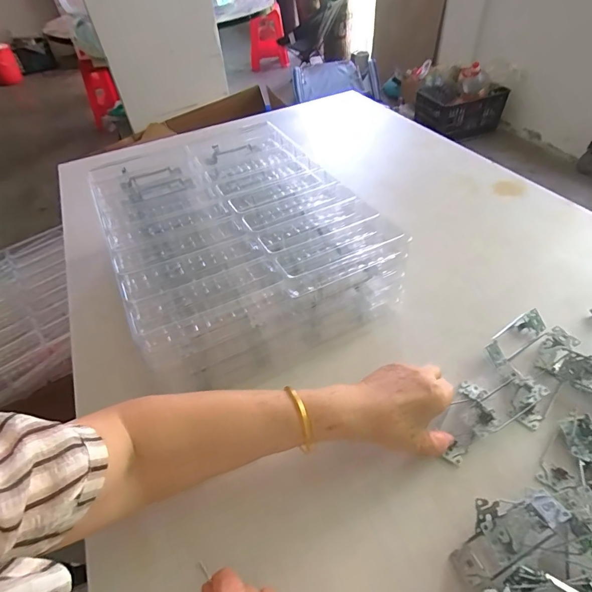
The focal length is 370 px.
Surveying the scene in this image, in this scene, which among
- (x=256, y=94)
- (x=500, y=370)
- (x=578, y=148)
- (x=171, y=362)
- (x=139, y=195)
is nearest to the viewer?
(x=171, y=362)

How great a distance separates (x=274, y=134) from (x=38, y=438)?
604mm

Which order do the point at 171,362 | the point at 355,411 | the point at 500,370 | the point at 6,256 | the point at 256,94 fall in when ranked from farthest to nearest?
the point at 256,94 > the point at 6,256 > the point at 500,370 > the point at 171,362 > the point at 355,411

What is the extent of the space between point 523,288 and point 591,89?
6.790ft

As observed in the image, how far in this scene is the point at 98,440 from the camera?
308 mm

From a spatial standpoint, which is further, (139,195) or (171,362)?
(139,195)

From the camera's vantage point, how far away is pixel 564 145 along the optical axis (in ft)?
6.842

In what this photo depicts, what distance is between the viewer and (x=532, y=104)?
2084 millimetres

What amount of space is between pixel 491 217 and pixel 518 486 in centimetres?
48.1

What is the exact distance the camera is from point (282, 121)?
3.561 ft

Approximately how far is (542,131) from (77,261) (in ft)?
8.071

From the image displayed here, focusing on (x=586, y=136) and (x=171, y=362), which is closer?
(x=171, y=362)

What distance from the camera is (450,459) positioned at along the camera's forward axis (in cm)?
40.6

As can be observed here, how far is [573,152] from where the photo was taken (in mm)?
2079

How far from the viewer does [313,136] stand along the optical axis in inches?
40.63

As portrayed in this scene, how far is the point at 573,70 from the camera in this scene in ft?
6.299

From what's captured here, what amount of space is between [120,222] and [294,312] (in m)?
0.319

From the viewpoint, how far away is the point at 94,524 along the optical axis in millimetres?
314

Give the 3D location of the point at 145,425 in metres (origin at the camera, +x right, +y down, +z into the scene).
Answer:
(-0.135, 0.116, 0.336)

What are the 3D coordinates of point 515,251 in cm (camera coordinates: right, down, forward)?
(36.9, -7.4, 62.7)

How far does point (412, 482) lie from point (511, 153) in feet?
7.927

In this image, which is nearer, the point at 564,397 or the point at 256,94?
the point at 564,397

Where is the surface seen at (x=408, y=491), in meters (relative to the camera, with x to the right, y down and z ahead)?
(0.118, 0.206, 0.393)
